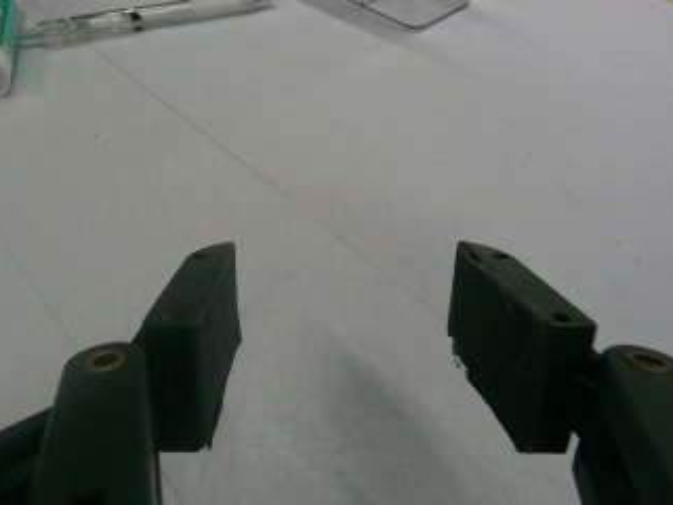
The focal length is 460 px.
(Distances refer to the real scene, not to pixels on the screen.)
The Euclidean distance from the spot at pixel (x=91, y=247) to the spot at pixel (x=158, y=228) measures 1 inch.
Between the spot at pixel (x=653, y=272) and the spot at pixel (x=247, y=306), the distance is 6 inches.
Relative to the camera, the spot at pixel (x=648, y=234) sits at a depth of 7 inches.
